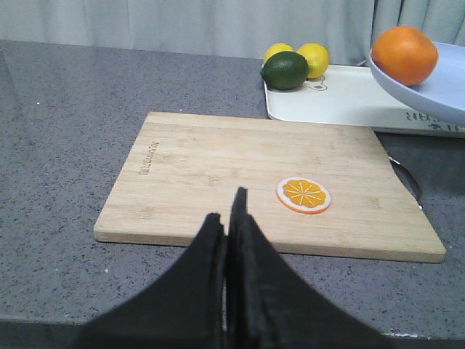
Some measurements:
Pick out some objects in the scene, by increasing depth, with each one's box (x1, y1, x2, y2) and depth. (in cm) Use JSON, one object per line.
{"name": "orange slice", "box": [276, 177, 331, 214], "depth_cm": 38.1}
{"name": "orange fruit", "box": [371, 26, 439, 86], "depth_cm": 41.0}
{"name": "wooden cutting board", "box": [94, 112, 445, 262], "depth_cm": 41.2}
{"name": "light blue bowl", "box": [368, 42, 465, 126], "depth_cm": 43.3}
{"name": "white tray", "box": [264, 65, 465, 137], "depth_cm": 65.4}
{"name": "yellow lemon", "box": [296, 43, 330, 79], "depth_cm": 67.3}
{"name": "yellow lemon", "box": [264, 42, 294, 62], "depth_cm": 69.9}

